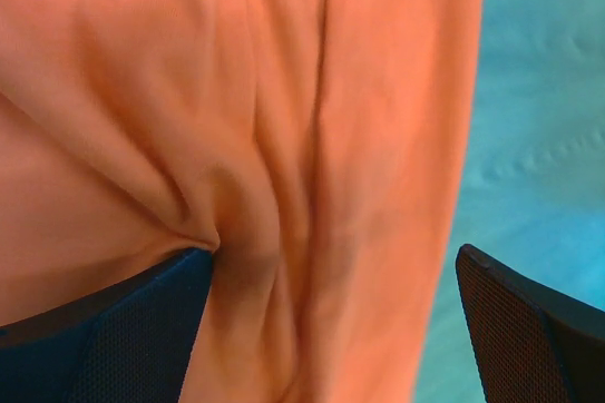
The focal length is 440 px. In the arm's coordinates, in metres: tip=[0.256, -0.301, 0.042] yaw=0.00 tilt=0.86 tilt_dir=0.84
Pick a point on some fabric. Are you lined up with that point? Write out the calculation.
Fabric: at (245, 94)
Where the gripper would land if lowered straight down: (291, 234)
Error right in the image ≈ -0.017 m
Error up in the image ≈ 0.054 m
Image right, in the arm's axes = (cos(yaw), sin(yaw)) = (cos(0.00), sin(0.00)) = (1.000, 0.000)
Image up, in the arm's axes = (-sin(yaw), cos(yaw)) = (0.000, 1.000)
Move = error right * image right + error up * image up = -0.017 * (1.000, 0.000) + 0.054 * (0.000, 1.000) = (-0.017, 0.054) m
New position = tip + move = (0.256, -0.301) + (-0.017, 0.054) = (0.239, -0.247) m
Length of the move = sqrt((-0.017)^2 + 0.054^2) = 0.057 m
Lined up (within 0.02 m)? 0.057 >= 0.02, so no
